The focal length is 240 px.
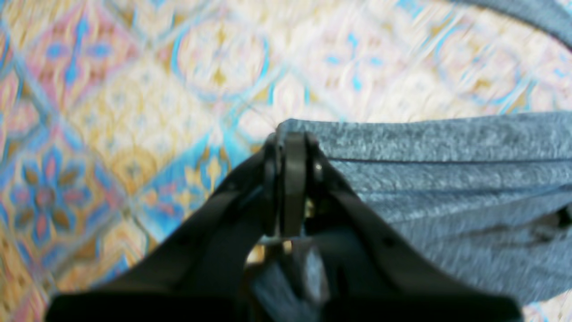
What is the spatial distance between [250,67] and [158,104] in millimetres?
88

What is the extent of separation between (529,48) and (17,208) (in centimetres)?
48.5

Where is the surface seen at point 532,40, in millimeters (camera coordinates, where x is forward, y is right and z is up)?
(236, 241, 123)

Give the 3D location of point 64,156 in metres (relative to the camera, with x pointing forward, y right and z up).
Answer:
(0.202, -0.190, 0.006)

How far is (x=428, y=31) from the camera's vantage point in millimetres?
236

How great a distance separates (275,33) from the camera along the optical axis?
22.9cm

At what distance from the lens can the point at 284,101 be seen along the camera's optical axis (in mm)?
216

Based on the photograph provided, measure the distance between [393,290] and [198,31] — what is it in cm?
25.5

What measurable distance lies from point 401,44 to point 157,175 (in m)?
0.250

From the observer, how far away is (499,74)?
229 mm

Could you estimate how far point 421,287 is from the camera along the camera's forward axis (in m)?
0.050

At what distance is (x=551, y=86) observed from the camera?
0.743 ft

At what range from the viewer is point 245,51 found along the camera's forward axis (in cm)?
22.3

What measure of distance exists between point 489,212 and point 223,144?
0.219 meters

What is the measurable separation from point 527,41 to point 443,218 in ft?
0.686

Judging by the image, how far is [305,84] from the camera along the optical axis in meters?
0.220

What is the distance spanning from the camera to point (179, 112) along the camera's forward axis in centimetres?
21.2

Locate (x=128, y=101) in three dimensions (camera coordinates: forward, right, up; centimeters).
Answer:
(21.2, -14.3, 5.5)
